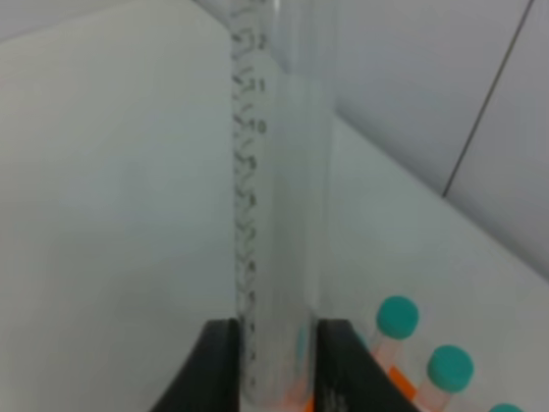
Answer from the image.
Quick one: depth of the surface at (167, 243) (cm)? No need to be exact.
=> 48 centimeters.
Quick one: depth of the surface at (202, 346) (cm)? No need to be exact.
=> 10 centimeters.
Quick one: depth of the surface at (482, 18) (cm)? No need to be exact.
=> 44 centimeters.
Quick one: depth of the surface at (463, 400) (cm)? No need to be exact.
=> 12 centimeters.
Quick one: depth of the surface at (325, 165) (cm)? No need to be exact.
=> 53 centimeters.
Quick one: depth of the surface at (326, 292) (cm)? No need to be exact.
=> 47 centimeters.
